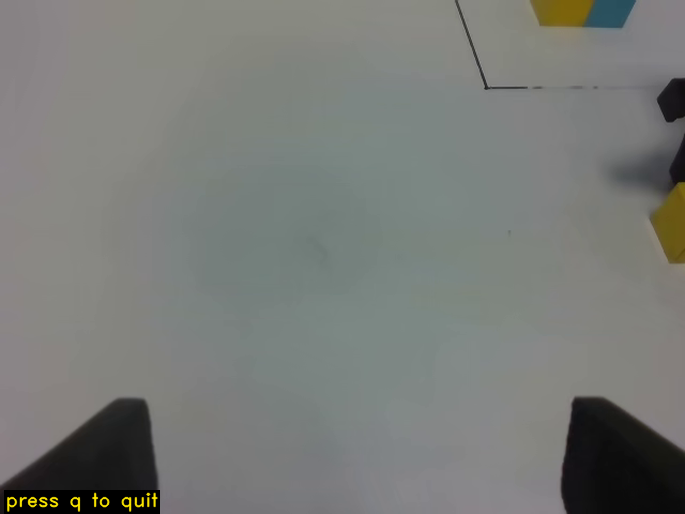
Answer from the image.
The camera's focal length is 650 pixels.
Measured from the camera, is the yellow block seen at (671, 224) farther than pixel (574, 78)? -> no
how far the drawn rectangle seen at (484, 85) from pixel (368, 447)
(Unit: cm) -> 31.0 cm
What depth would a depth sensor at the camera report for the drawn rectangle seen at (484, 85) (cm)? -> Looks like 52.3 cm.
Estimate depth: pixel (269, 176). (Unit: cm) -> Depth: 45.4 cm.
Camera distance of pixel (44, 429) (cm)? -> It's roughly 34.3 cm from the lens.
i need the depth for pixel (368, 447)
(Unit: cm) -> It's about 35.1 cm away.
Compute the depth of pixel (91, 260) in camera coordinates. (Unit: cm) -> Roughly 40.5 cm from the viewpoint.
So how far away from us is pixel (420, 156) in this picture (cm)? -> Its depth is about 47.5 cm.
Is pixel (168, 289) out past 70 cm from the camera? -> no
